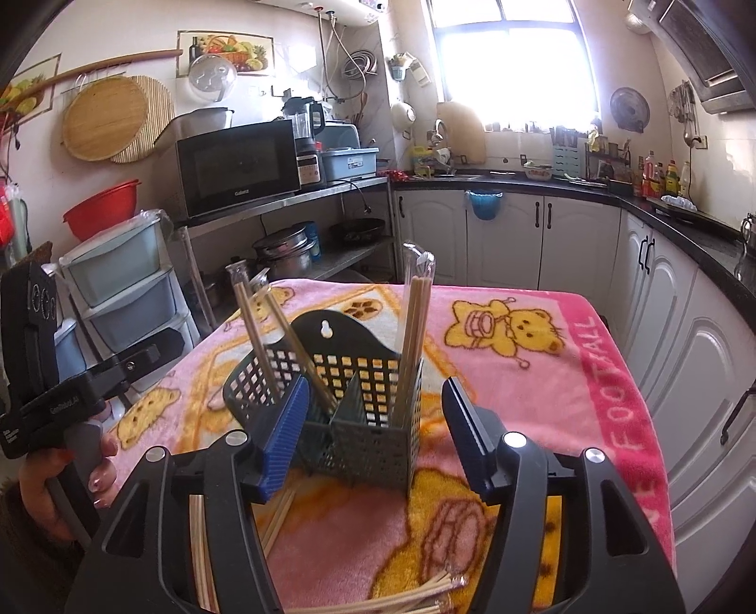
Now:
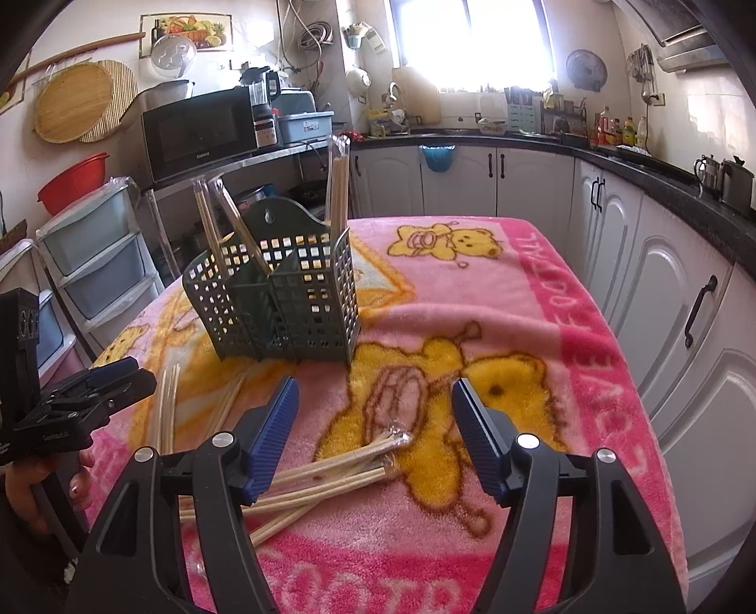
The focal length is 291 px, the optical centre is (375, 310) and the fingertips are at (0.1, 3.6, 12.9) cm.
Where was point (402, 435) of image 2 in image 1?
[459, 578]
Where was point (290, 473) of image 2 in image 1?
[348, 606]
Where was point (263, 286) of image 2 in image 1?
[323, 427]
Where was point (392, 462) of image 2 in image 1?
[447, 600]
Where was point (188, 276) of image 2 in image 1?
[229, 387]
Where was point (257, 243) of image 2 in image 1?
[310, 356]
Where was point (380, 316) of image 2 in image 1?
[441, 435]
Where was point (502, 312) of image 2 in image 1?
[563, 433]
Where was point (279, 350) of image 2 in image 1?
[333, 472]
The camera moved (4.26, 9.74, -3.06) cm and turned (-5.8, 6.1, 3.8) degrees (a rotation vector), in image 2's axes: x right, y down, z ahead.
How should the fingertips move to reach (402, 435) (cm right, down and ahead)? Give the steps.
Match in image 1: (459, 578)
Lens distortion: too large to triangulate
Estimated depth ≈ 20.7 cm
Right of the camera ≈ 2.1 cm
Down from the camera ≈ 9.5 cm
From the fingertips = (right, down, depth) − fingertips = (2.1, 9.5, 20.7) − (0.1, 3.6, 12.9) = (2.0, 5.9, 7.8) cm
Is that point where the fingertips would close? no
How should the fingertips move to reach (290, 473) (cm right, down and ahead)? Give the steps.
Match in image 1: (348, 606)
Lens distortion: too large to triangulate
Estimated depth ≈ 18.9 cm
Right of the camera ≈ -6.4 cm
Down from the camera ≈ 12.3 cm
From the fingertips = (right, down, depth) − fingertips = (-6.4, 12.3, 18.9) − (0.1, 3.6, 12.9) = (-6.5, 8.7, 6.0) cm
Is that point where the fingertips would close? no
